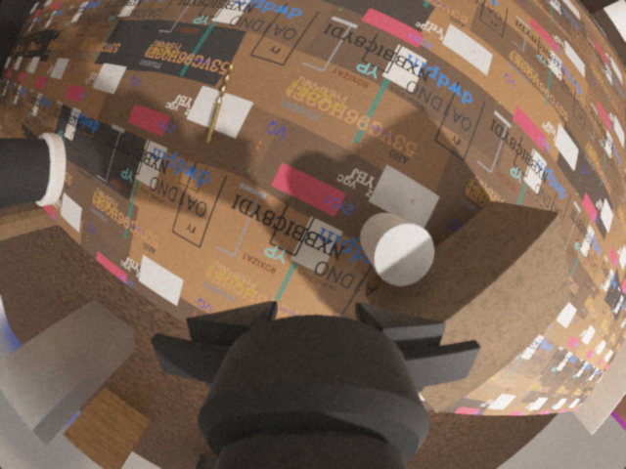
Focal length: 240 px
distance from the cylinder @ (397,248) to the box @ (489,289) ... 5.6 cm
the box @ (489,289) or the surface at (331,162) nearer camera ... the box @ (489,289)
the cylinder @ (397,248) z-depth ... 12.3 cm
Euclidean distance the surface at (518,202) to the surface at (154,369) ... 204.9 cm
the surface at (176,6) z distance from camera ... 13.1 cm
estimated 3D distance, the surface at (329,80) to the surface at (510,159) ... 16.4 cm
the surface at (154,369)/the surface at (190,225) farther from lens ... the surface at (154,369)
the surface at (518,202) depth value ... 16.0 cm
